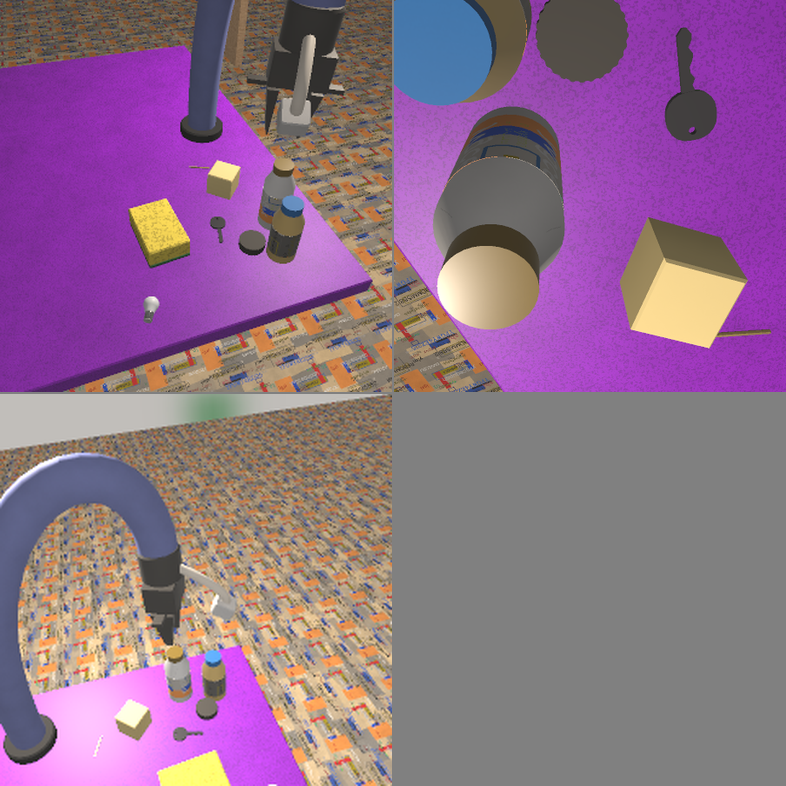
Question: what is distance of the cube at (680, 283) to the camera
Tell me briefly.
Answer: Looks like 24.2 centimetres.

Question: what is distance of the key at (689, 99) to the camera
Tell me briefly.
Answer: Looks like 24.6 centimetres.

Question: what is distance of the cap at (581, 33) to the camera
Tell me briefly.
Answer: Looks like 21.9 centimetres.

